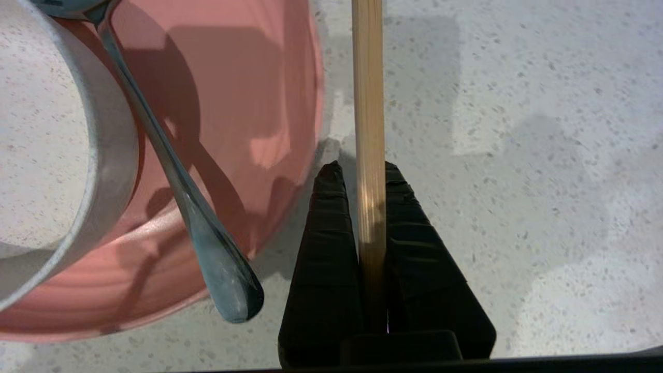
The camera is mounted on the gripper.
The depth of the point at x=633, y=46 is 17.0 cm.
The point at x=543, y=143 is at a depth of 16.9 cm.
Measured from the camera, the pale-pink plate @ x=244, y=103 is 15.4 cm away.
Measured from the camera, the farther of the point at x=125, y=126 and the point at x=205, y=123 is the point at x=205, y=123.
